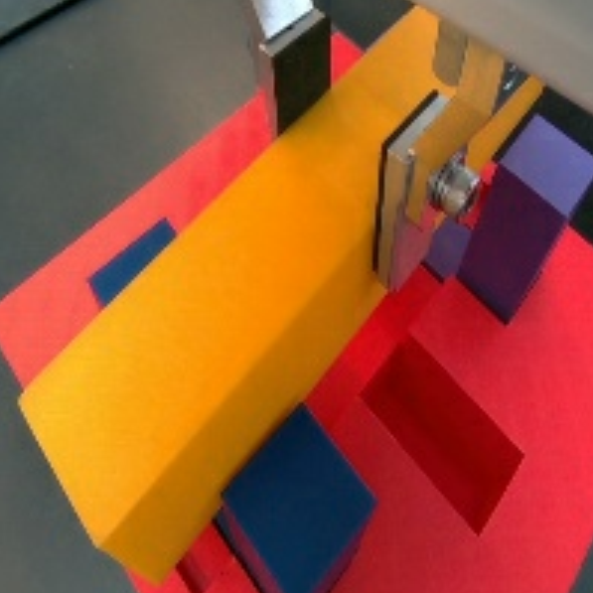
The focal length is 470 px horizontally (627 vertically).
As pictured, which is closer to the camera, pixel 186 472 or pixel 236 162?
pixel 186 472

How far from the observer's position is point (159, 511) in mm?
103

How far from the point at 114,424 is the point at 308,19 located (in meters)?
0.095

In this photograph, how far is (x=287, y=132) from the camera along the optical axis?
13.8 cm

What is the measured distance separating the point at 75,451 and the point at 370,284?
3.34 inches

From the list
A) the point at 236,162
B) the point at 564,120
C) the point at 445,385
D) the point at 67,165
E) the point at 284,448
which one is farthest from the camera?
the point at 67,165

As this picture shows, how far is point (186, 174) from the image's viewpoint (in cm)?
24.5

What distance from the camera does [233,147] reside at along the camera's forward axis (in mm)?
254

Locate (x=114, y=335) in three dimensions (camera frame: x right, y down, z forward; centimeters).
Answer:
(-4.2, 0.7, 11.0)

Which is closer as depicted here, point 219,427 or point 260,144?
point 219,427

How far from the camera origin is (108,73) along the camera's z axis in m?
0.360

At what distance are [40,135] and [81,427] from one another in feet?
0.939

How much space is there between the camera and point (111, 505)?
0.307ft

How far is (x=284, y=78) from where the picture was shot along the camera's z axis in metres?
0.130

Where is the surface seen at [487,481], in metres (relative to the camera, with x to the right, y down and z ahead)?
(0.091, 0.066, 0.215)

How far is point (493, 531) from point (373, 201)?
0.365 feet

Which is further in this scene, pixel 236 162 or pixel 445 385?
pixel 236 162

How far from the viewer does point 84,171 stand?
318 millimetres

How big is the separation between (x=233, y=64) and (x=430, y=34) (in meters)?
0.240

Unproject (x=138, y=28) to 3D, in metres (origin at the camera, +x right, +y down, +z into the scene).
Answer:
(-0.127, -0.162, 0.382)

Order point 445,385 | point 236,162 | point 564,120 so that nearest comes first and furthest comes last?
point 445,385 < point 236,162 < point 564,120

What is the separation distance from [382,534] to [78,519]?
0.148 meters

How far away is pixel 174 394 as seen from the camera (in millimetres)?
103
